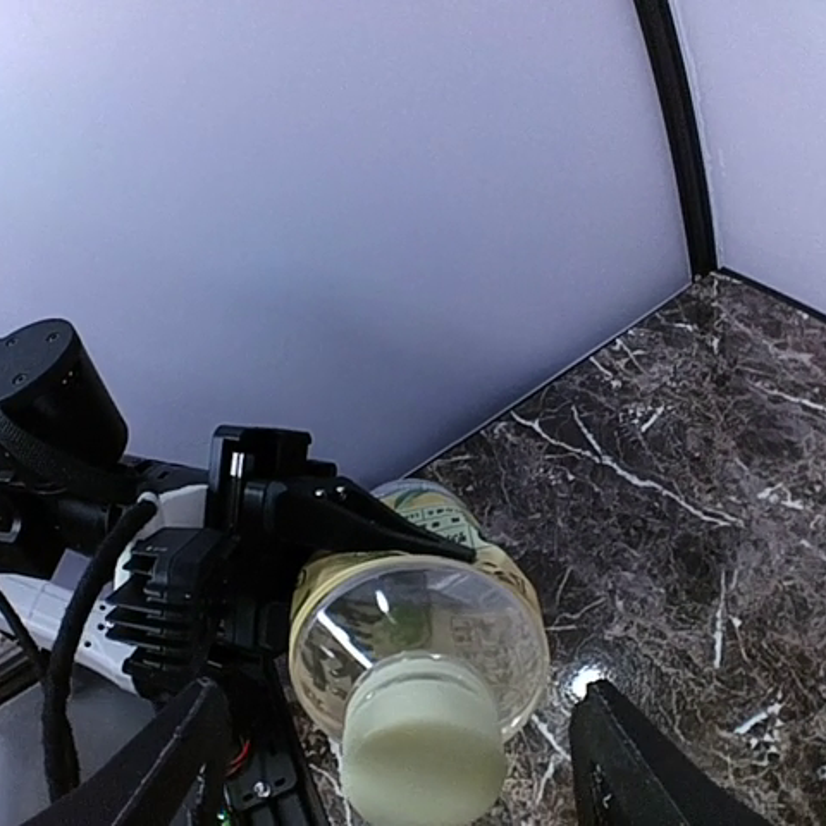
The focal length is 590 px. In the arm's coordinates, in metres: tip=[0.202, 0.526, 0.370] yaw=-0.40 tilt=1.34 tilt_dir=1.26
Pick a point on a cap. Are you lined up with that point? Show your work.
Cap: at (422, 764)
Where the gripper would land, going straight down: (402, 713)
Offset right in the image ≈ 0.001 m
Offset up in the image ≈ -0.008 m
Image right, in the arm's axes = (cos(yaw), sin(yaw)) = (cos(-0.40), sin(-0.40)) = (0.921, -0.389)
Image up, in the arm's axes = (-sin(yaw), cos(yaw)) = (0.389, 0.921)
Move = offset right * image right + offset up * image up = 0.001 * (0.921, -0.389) + (-0.008) * (0.389, 0.921) = (-0.002, -0.008) m
Goal = tip + move = (0.202, 0.526) + (-0.002, -0.008) = (0.200, 0.518) m
Distance to move = sqrt((-0.002)^2 + (-0.008)^2) = 0.008 m
Lined up (within 0.02 m)? 0.008 < 0.02, so yes
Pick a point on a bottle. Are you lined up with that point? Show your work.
Bottle: at (437, 697)
Where the gripper would land, going straight down: (402, 713)
Offset right in the image ≈ 0.006 m
Offset up in the image ≈ 0.002 m
Image right, in the arm's axes = (cos(yaw), sin(yaw)) = (cos(-0.40), sin(-0.40)) = (0.921, -0.389)
Image up, in the arm's axes = (-sin(yaw), cos(yaw)) = (0.389, 0.921)
Move = offset right * image right + offset up * image up = 0.006 * (0.921, -0.389) + 0.002 * (0.389, 0.921) = (0.006, 0.000) m
Goal = tip + move = (0.202, 0.526) + (0.006, 0.000) = (0.208, 0.526) m
Distance to move = sqrt(0.006^2 + 0.000^2) = 0.006 m
Lined up (within 0.02 m)? 0.006 < 0.02, so yes
